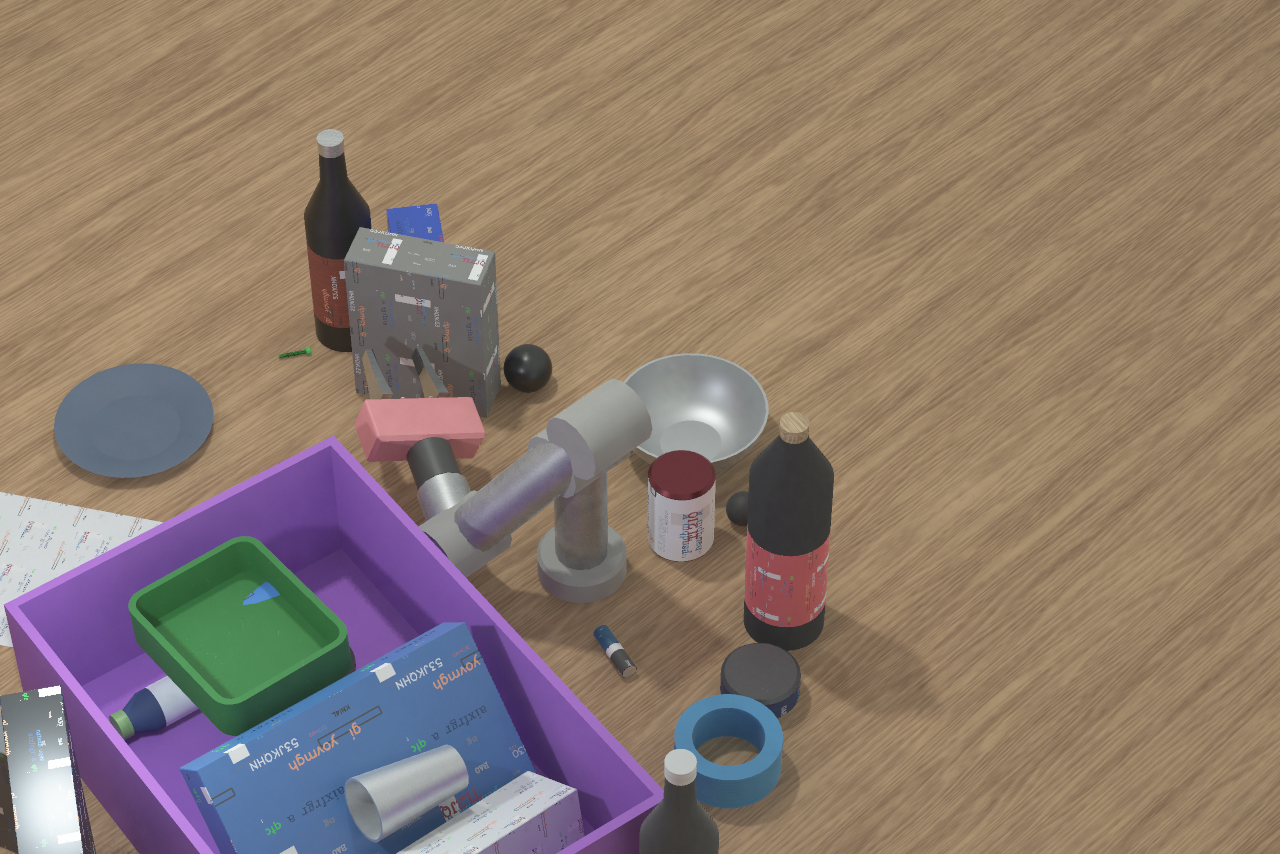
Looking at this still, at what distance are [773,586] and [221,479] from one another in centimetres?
67.2

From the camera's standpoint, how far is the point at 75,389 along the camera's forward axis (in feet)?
11.847

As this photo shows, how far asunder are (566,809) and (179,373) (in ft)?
2.697

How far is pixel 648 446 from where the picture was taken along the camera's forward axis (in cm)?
356.2

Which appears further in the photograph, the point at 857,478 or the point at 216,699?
the point at 857,478

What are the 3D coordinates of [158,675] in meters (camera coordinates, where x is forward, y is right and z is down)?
(3.336, -0.515, 0.266)

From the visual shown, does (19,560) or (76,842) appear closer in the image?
(76,842)

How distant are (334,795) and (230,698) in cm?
16.0

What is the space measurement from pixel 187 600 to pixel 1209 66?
158.6 centimetres

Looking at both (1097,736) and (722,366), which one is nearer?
(1097,736)

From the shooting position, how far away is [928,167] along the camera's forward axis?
12.813 ft

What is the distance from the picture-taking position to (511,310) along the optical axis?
3727 millimetres

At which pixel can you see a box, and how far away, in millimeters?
(424, 314), 3506 millimeters

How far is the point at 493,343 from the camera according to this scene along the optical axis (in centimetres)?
356.4

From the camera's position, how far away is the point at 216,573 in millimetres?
3255

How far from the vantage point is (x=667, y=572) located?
3.441 metres

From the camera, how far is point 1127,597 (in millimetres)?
3418

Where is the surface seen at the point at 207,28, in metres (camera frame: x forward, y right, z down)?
(4.092, -0.568, -0.523)
